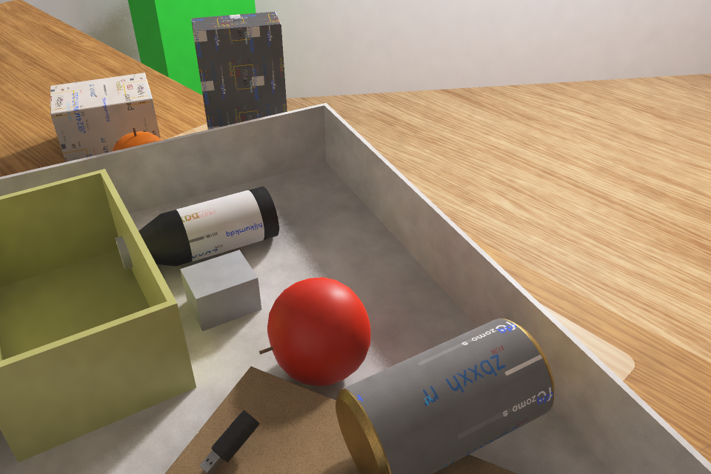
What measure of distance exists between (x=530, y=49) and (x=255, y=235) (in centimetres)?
270.4

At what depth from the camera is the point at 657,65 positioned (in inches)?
123.96

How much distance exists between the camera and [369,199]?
2.216 ft

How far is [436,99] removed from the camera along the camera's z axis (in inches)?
117.41

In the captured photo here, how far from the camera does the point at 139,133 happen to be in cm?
70.0

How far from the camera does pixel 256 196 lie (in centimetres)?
61.1

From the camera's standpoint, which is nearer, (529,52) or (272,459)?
(272,459)

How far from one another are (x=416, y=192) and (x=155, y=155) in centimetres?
26.9

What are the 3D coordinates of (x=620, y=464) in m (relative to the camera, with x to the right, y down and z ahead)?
(0.175, 0.151, 0.429)

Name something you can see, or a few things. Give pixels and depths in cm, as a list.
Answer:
- plug [229,441]: 40.1 cm
- block [221,289]: 52.8 cm

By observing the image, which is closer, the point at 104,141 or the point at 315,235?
the point at 315,235

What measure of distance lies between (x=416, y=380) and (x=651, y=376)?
9.47 inches

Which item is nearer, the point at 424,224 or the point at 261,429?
the point at 261,429

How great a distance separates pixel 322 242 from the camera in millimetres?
637

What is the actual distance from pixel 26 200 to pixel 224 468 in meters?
0.30

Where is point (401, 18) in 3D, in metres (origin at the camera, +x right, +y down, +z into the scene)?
(0.199, -0.952, 2.833)

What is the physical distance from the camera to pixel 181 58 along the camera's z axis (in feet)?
7.41

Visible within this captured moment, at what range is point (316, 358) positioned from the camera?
450 millimetres
